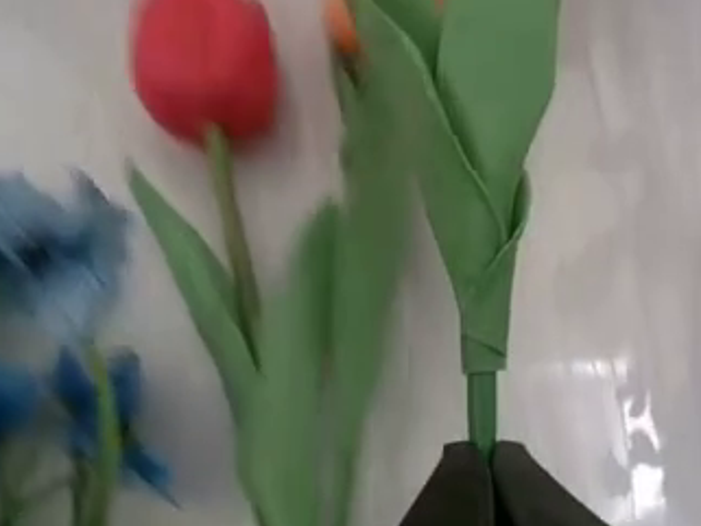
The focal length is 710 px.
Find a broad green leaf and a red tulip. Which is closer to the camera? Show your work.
Broad green leaf: pixel (503, 5), depth ≈ 11.0 cm
Red tulip: pixel (202, 36), depth ≈ 16.9 cm
Comparison: 11.0 < 16.9
Closer: broad green leaf
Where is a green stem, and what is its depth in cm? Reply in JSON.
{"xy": [217, 145], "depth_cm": 17.8}
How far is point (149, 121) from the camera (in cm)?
19.6
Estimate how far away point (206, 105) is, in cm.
17.1
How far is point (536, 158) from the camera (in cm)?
18.7
